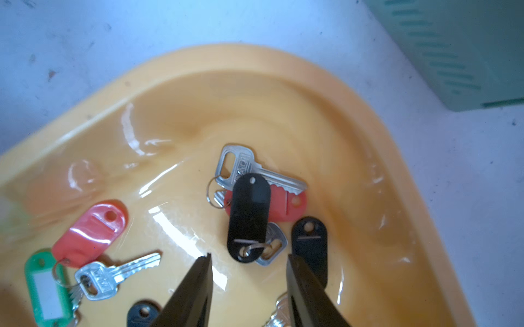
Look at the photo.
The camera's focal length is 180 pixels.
### Could you tell me how long the black tag located at [252, 190] is in the real world? [millimeters]
48 millimeters

### how long is the red tag located at [99, 226]
[millimeters]
53 millimeters

### How broad is the red tag located at [99, 226]? [millimeters]
23 millimeters

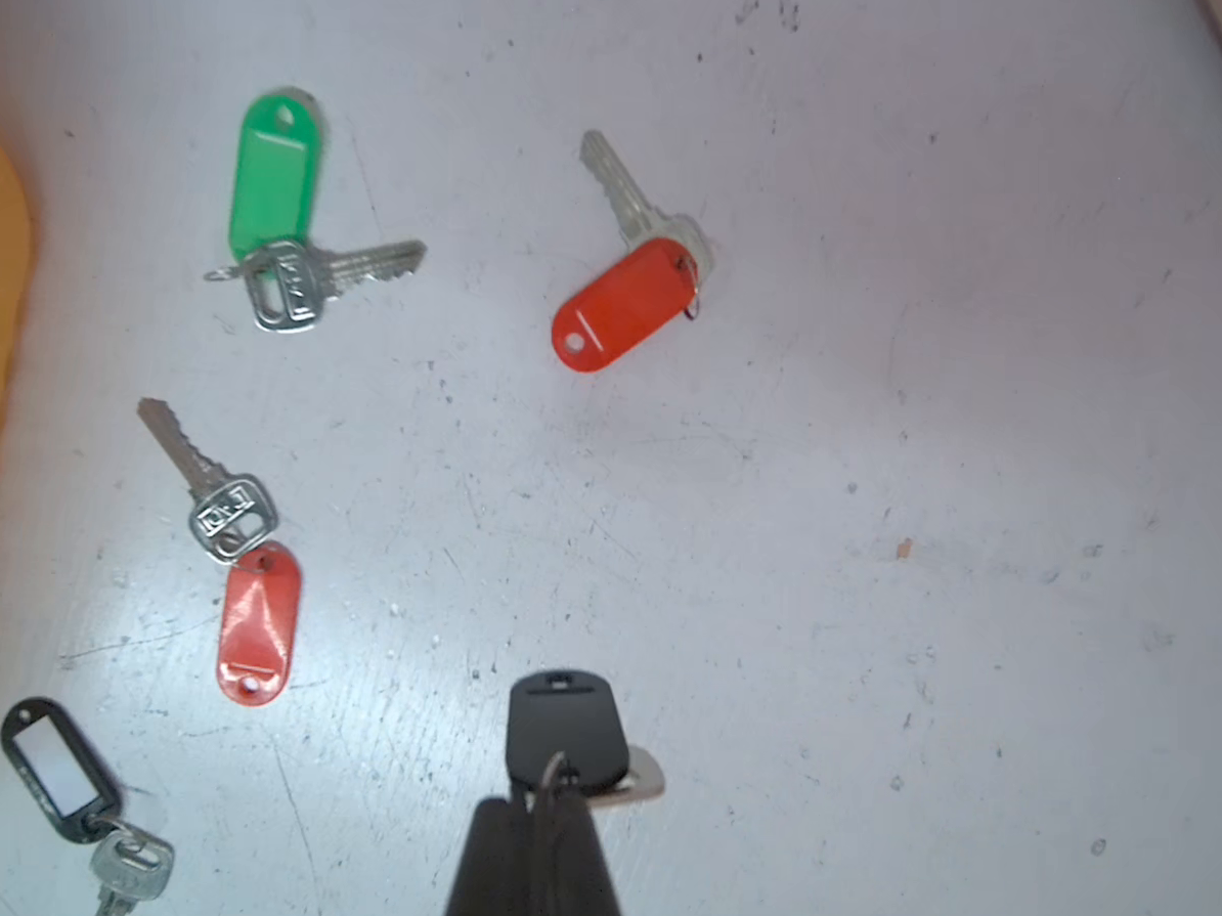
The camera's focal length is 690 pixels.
### How broad is the green key located at [282, 125]? [millimeters]
22 millimeters

